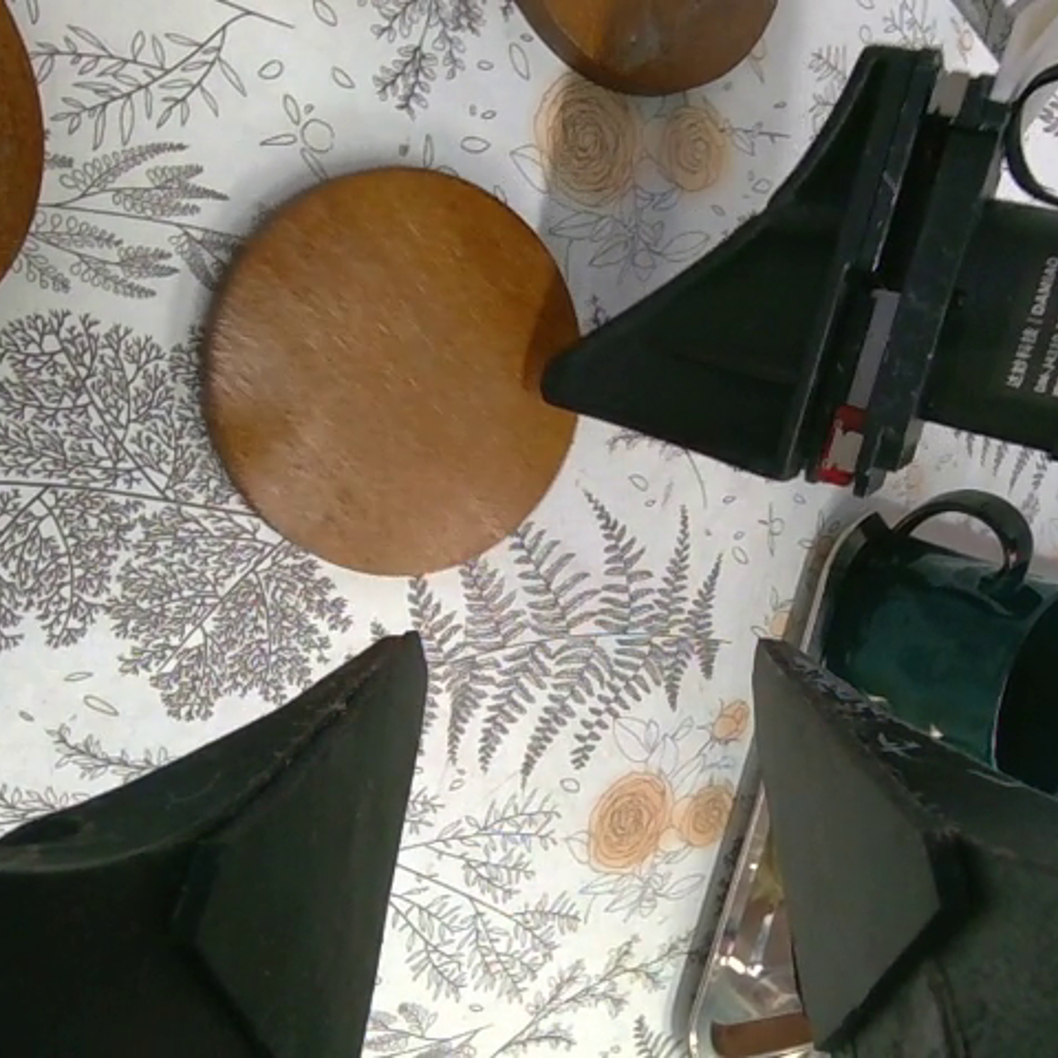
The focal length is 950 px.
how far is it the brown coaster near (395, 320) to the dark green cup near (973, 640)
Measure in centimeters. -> It's about 23.0 centimeters.
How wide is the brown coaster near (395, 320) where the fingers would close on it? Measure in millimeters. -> 90 millimeters, roughly.
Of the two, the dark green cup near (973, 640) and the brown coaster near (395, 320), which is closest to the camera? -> The brown coaster, I think.
